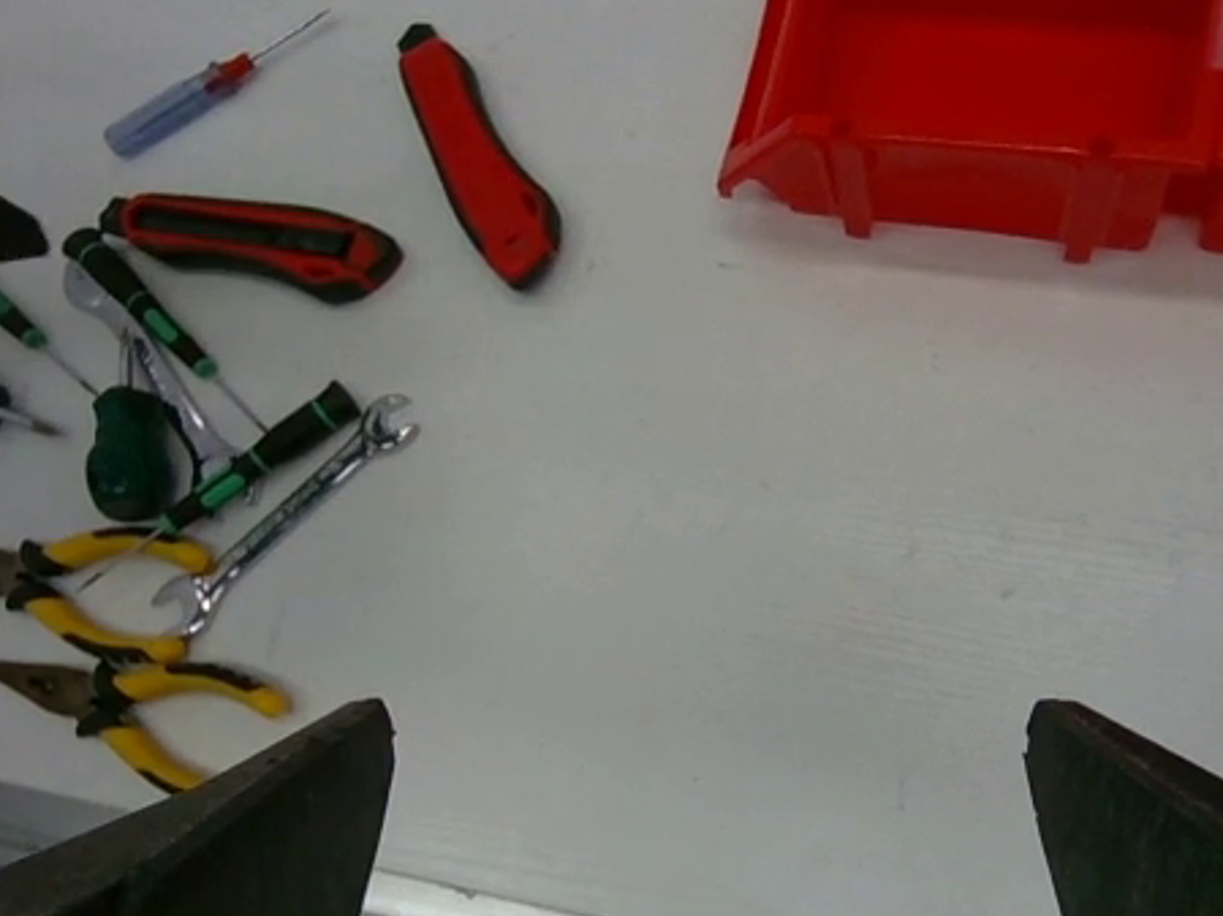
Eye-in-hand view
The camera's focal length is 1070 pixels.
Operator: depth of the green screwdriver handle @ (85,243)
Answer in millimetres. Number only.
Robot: 503
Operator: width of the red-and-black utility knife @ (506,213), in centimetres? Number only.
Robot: 3.1
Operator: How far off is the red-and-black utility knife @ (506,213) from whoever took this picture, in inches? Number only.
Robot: 18.1
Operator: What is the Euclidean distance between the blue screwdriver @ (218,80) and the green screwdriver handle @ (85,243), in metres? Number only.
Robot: 0.104
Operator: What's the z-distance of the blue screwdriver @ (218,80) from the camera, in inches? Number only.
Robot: 20.6
